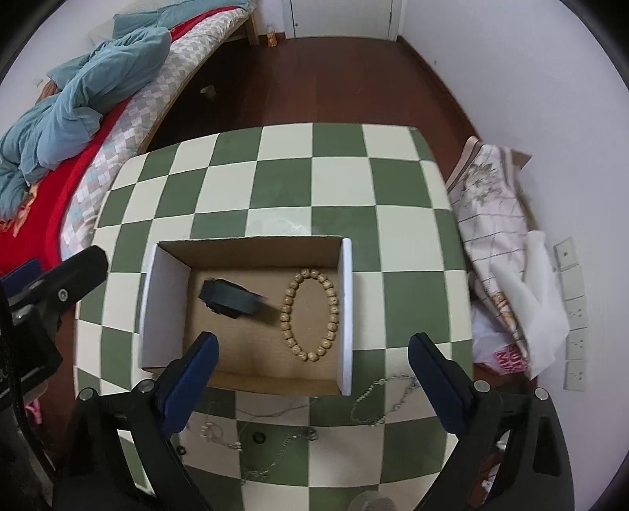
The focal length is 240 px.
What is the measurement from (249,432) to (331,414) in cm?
8.9

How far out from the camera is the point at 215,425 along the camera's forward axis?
207 millimetres

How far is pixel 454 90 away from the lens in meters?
0.872

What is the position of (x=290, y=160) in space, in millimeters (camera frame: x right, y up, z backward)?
(-30, 143, -303)

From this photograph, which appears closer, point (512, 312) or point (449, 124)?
point (512, 312)

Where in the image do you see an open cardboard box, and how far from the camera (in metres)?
[252,246], 0.204 metres

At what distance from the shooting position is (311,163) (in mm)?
300

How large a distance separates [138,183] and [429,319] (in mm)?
474

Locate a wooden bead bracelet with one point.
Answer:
[311,315]

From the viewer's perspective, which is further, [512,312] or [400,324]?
[512,312]

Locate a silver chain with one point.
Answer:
(389, 397)

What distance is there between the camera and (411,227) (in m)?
0.265

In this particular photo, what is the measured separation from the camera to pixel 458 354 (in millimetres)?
218

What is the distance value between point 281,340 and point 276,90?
4.366 feet

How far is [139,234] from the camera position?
0.934 ft

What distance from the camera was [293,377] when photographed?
0.725 feet

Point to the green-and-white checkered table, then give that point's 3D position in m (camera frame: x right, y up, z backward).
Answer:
(338, 181), at (0.032, 0.107, -0.289)

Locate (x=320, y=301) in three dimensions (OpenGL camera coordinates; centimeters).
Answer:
(0.8, -3.5, -24.3)

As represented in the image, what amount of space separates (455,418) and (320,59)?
1816mm

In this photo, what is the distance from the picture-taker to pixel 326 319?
237 mm

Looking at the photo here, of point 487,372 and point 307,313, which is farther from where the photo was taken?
point 487,372
